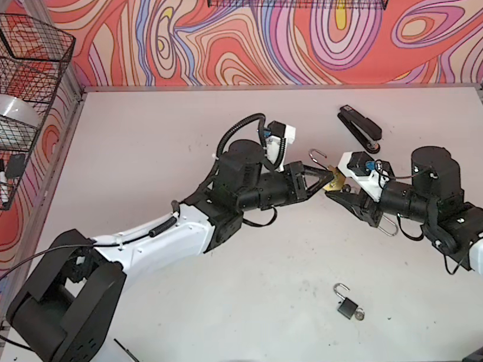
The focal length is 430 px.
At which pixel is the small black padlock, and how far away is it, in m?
(348, 307), 0.839 m
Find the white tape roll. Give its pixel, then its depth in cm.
(7, 120), 70.7 cm
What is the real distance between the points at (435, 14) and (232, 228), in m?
0.810
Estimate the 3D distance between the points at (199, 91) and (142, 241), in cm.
79.9
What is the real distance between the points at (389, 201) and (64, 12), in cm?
89.3
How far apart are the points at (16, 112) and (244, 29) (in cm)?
59.3
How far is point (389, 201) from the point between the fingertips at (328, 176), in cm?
12.8
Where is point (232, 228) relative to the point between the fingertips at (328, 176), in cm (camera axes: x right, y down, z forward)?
-16.6, 6.4, -13.6
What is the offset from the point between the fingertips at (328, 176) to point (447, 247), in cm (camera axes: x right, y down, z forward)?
13.9, 7.8, -19.1
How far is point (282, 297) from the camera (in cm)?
86.3
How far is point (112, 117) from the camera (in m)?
1.333
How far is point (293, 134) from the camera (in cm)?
77.7
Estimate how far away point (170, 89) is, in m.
1.280
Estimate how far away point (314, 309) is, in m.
0.850
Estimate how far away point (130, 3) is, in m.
1.080
